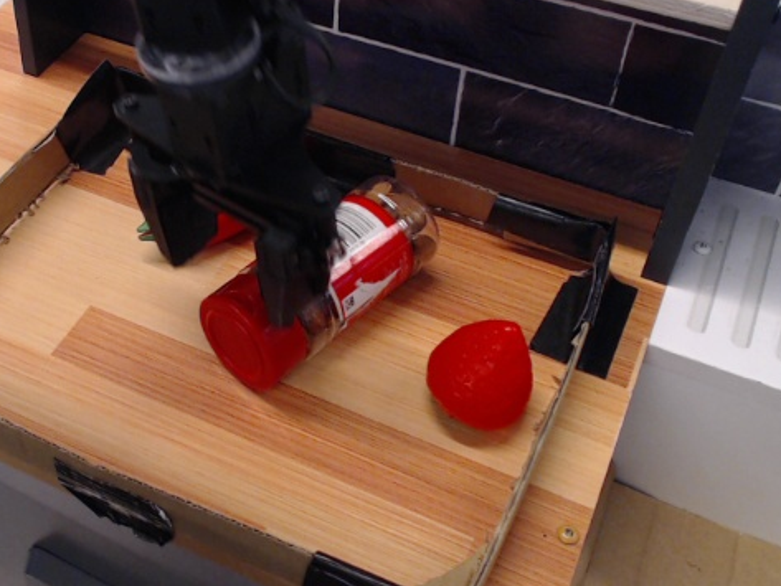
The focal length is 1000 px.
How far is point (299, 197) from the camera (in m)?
0.33
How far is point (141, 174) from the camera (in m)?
0.37
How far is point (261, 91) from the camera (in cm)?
33.0
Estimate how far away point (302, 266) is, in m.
0.34
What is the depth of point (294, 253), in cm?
33.7
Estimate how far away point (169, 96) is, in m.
0.33
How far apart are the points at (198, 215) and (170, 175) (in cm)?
3.0
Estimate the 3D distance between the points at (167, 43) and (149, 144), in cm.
7.0
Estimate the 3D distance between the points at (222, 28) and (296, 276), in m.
0.09
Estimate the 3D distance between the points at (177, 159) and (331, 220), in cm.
5.7
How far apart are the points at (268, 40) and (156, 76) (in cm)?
3.9
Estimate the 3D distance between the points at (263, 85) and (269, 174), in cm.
3.0
